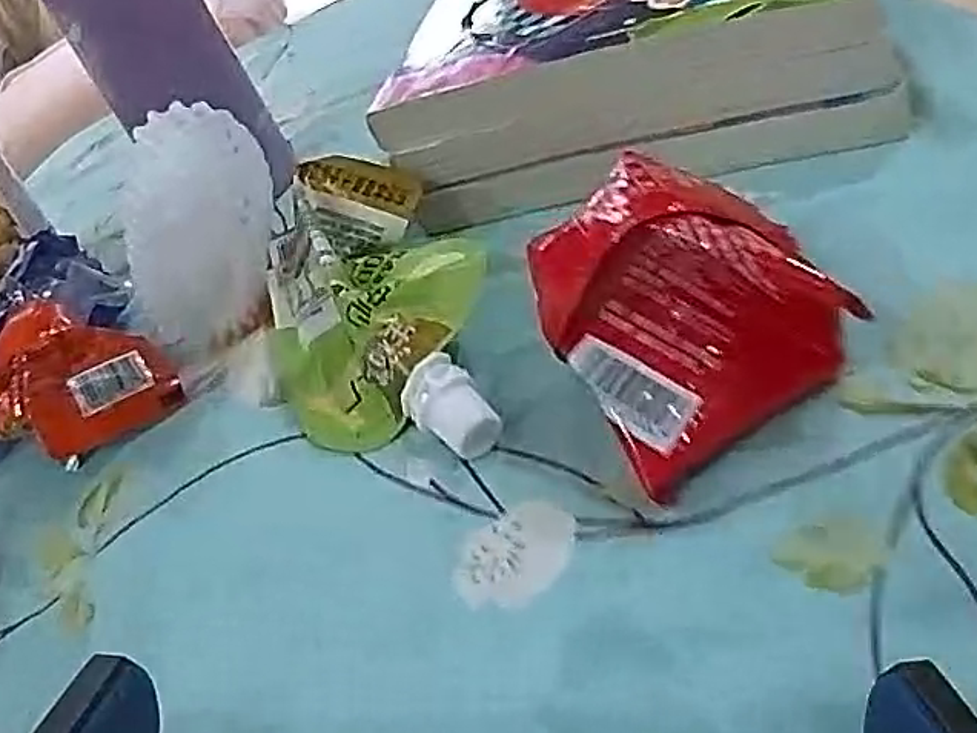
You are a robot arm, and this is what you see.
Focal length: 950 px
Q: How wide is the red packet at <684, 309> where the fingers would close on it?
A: about 0.056 metres
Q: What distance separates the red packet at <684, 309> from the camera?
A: about 0.199 metres
